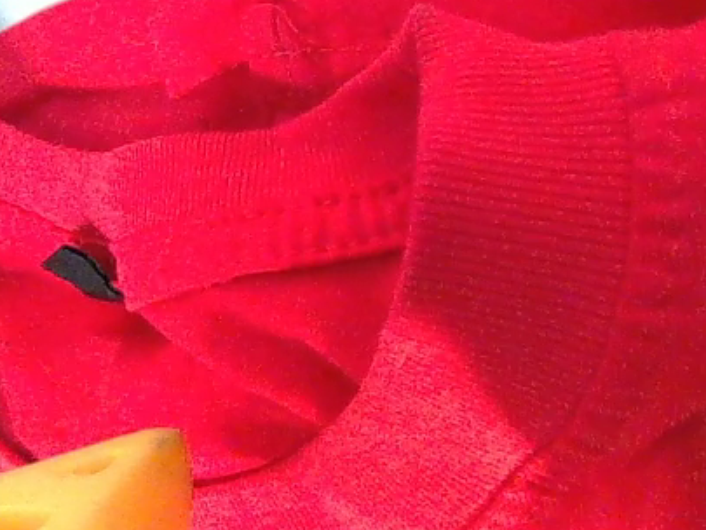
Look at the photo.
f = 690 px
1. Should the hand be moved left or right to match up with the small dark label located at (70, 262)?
left
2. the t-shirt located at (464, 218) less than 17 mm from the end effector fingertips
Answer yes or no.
no
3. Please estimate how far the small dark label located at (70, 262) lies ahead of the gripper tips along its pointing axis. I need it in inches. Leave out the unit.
1.3
